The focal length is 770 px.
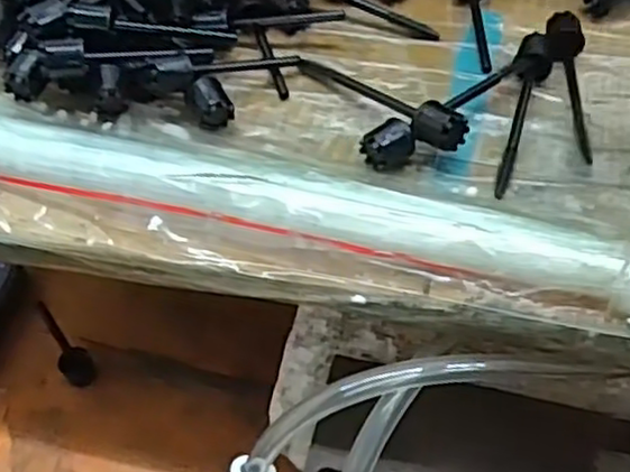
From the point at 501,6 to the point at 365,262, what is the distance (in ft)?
0.527

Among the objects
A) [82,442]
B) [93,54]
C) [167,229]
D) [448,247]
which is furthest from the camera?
[82,442]

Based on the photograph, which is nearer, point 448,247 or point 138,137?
point 448,247

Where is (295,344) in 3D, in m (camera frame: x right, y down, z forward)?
(-0.008, 0.048, 0.340)

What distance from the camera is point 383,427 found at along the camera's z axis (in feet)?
0.795

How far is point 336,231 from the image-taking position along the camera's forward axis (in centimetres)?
24.9

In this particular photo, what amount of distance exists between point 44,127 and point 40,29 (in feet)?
0.129

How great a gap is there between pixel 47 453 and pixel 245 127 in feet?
0.608

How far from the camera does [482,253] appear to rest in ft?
0.777

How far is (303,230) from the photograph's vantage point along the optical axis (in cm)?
25.2

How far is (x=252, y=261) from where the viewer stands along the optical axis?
256mm

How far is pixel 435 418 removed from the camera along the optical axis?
0.306 meters

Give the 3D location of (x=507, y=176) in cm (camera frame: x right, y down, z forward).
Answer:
(6.7, -2.1, 26.8)

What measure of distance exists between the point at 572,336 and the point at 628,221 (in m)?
0.047

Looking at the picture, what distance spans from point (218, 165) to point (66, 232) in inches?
2.32

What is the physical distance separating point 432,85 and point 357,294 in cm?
10.8

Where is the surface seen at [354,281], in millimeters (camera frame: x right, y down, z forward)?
(13, 15, 249)

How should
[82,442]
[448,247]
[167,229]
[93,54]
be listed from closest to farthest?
[448,247] → [167,229] → [93,54] → [82,442]

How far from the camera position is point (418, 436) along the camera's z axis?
0.303 m

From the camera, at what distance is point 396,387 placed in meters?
0.250

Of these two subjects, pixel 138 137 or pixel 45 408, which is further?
pixel 45 408

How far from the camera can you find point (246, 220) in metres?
0.257
